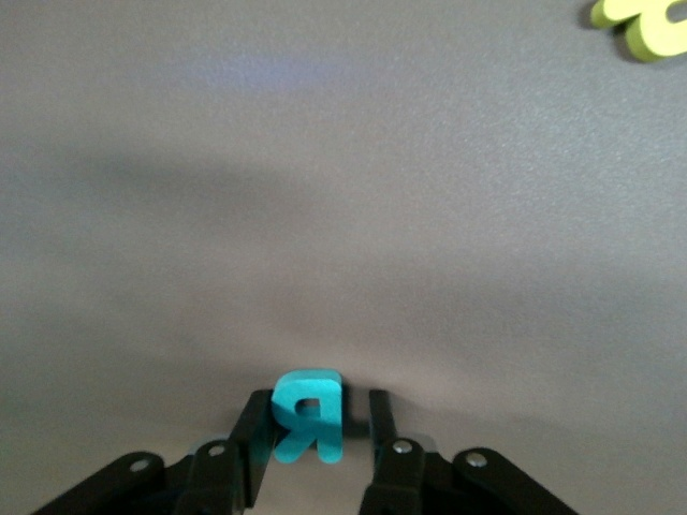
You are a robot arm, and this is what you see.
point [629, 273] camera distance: 0.145m
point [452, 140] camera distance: 0.137m
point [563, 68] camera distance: 0.132m
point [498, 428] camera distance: 0.158m
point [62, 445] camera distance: 0.162m
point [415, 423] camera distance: 0.158m
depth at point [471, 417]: 0.157m
